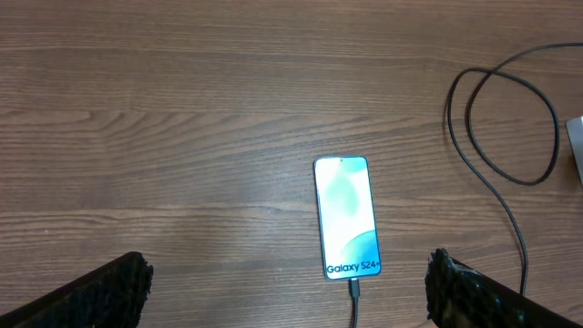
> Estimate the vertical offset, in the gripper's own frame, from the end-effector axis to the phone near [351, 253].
down by 198 millimetres
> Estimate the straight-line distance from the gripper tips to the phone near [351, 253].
306 millimetres
